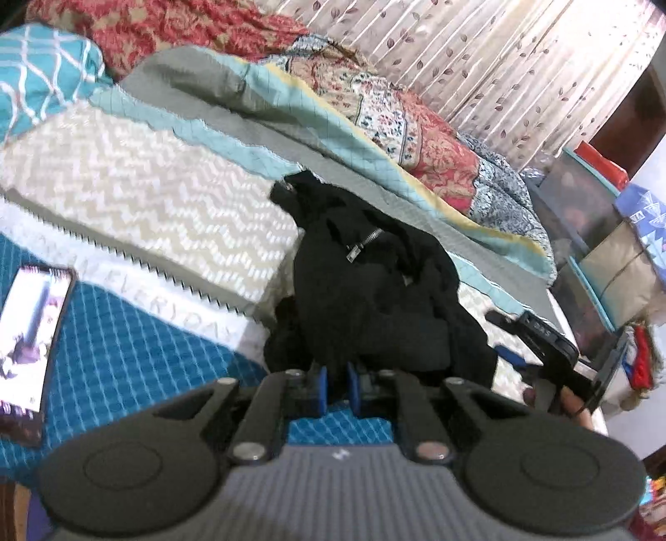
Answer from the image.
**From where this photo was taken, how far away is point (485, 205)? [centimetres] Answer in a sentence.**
Point (485, 205) has a depth from the camera of 86.0 centimetres.

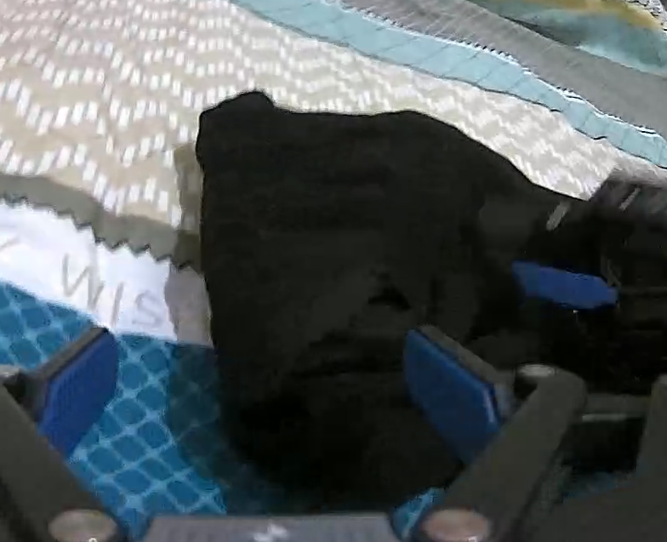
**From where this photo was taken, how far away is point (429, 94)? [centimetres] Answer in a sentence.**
Point (429, 94) has a depth from the camera of 50.8 centimetres.

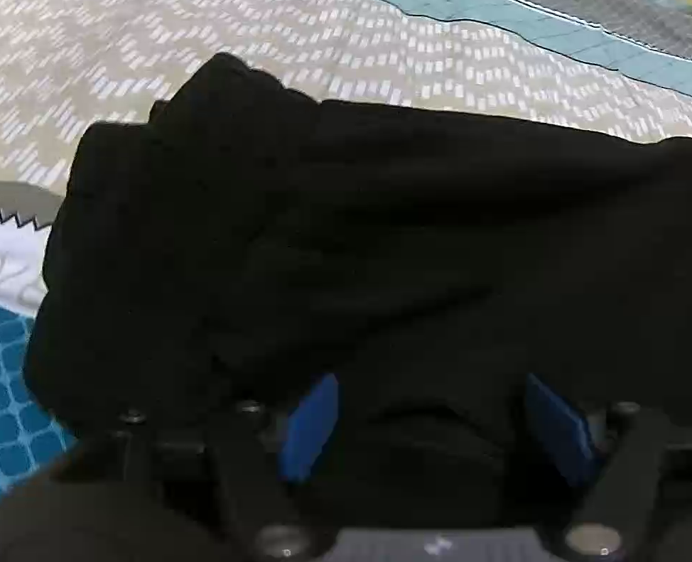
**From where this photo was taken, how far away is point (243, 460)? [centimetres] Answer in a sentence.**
Point (243, 460) has a depth from the camera of 8.9 centimetres.

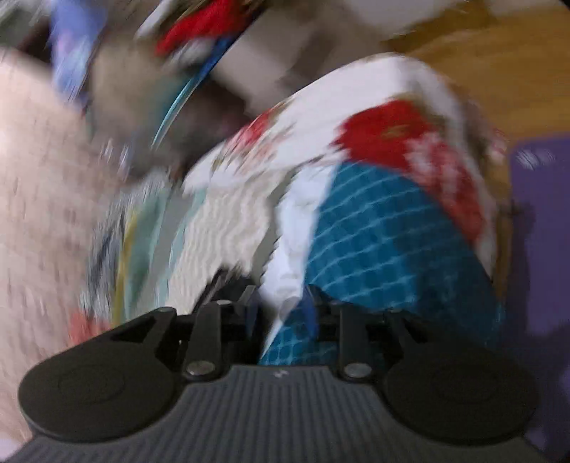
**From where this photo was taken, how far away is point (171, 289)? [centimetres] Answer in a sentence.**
Point (171, 289) has a depth from the camera of 37.3 centimetres.

